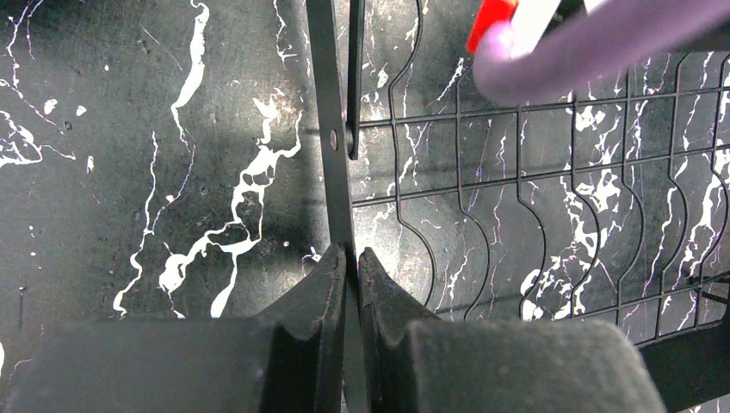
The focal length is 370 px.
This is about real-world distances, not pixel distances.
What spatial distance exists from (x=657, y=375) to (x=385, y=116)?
224mm

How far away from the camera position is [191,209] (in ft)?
0.607

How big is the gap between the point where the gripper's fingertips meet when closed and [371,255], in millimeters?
19

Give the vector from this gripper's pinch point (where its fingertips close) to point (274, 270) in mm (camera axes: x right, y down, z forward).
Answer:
(-43, 15, 51)

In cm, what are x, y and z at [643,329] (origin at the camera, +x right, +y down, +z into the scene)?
(21.4, 8.9, 27.6)

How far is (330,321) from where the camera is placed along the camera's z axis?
7.8 centimetres

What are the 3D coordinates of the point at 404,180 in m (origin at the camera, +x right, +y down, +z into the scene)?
(0.026, -0.017, 0.210)

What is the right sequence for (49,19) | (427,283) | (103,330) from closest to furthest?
(103,330) < (49,19) < (427,283)

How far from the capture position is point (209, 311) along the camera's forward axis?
7.70 inches

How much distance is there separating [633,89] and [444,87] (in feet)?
0.438

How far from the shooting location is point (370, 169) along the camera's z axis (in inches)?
8.02

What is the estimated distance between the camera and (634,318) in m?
0.272

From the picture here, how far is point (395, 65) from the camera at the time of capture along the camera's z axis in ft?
0.648

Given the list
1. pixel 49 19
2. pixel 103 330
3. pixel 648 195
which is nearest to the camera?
pixel 103 330

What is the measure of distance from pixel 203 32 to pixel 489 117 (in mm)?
157

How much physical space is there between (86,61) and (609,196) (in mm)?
306

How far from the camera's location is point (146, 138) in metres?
0.175

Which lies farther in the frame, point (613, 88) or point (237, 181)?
point (613, 88)

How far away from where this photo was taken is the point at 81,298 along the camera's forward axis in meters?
0.179

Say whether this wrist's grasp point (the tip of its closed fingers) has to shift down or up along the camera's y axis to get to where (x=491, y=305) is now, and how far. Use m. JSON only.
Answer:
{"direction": "down", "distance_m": 0.044}

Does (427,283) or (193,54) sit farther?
(427,283)

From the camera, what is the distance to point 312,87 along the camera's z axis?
189 millimetres

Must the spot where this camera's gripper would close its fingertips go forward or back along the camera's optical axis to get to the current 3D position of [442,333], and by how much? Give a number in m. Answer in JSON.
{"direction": "back", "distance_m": 0.116}

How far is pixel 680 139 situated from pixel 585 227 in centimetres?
9.3

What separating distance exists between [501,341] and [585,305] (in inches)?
10.82

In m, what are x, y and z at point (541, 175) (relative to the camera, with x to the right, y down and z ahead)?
(0.114, -0.022, 0.231)
